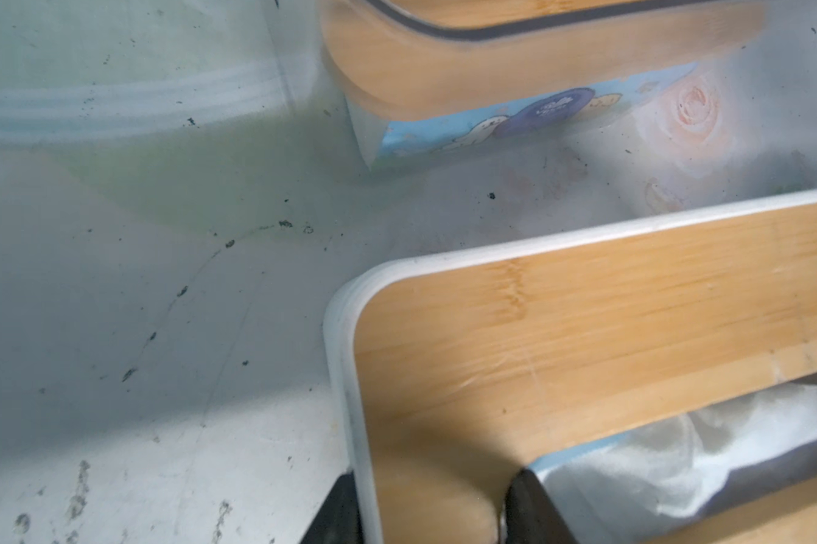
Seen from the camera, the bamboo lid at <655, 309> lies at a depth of 9.9cm.
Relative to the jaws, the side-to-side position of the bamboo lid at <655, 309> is 5.3cm right.
